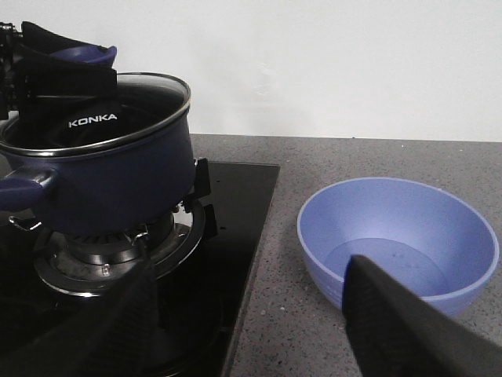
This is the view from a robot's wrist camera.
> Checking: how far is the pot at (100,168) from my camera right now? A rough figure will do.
29 cm
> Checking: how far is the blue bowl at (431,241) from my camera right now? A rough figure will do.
35 cm
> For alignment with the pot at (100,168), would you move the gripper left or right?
left
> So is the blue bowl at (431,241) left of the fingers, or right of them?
right
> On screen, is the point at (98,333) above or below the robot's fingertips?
below
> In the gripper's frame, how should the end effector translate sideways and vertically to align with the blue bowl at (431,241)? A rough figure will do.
right by 17 cm, down by 11 cm
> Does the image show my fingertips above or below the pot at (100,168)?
below
